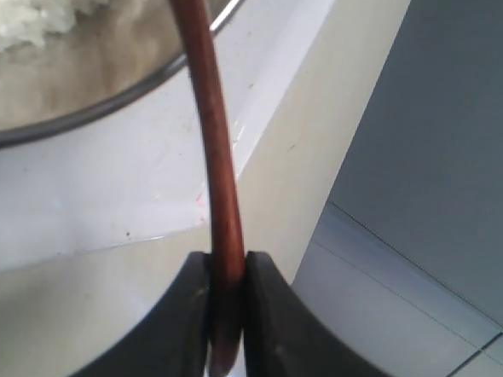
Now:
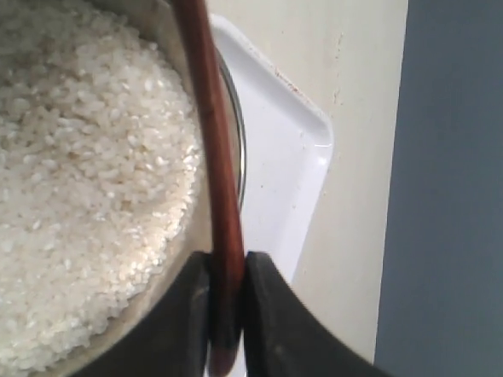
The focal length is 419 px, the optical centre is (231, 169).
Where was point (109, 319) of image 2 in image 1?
[76, 12]
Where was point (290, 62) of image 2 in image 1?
out of view
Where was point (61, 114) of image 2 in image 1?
out of view
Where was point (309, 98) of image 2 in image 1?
out of view
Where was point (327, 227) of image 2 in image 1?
[343, 20]
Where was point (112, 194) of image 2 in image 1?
out of view
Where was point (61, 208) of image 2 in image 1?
out of view
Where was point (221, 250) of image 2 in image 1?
moved
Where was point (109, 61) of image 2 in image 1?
out of view
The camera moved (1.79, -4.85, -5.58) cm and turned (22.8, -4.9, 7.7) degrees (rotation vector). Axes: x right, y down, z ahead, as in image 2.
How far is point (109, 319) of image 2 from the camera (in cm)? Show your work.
Same point in image 1: (76, 12)
Lens distortion: small
Corrected for the turn = (76, 12) rotated by (-22.8, 4.9, -7.7) degrees = (116, 205)
Parallax in y = 205 − 319 = -114 px
Pixels from centre = 205 − 169 = 36 px
Depth = (focal length × move down − pixels from centre × move ahead) ÷ parallax = (419 × (-4.85) − 36 × (-5.58)) ÷ (-114) = (-2032.15 − (-200.88)) ÷ (-114) = -1831.27 ÷ (-114) = 16.1 cm
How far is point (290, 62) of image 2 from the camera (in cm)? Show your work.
Same point in image 1: out of view, so can't triangulate
Depth by eye ≈ 29.8 cm
